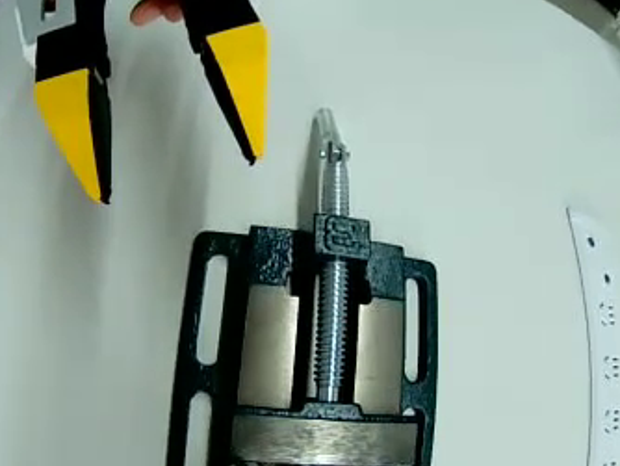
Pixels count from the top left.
Need depth of the spot at pixel 418,62 from the camera. 0.312 m.
Is the spot at pixel 316,17 farther from the camera than the spot at pixel 535,314, or is it the other way around? The spot at pixel 316,17.
Let me know the depth of the spot at pixel 258,199. 0.226 m.
If I drew a straight line from the spot at pixel 316,17 to the spot at pixel 203,355, how long would it be? 0.292 m.
Which has more distance from the camera: the spot at pixel 64,26 or the spot at pixel 470,409? The spot at pixel 470,409.
How far does the camera sit from the spot at pixel 203,355? 0.182 m.
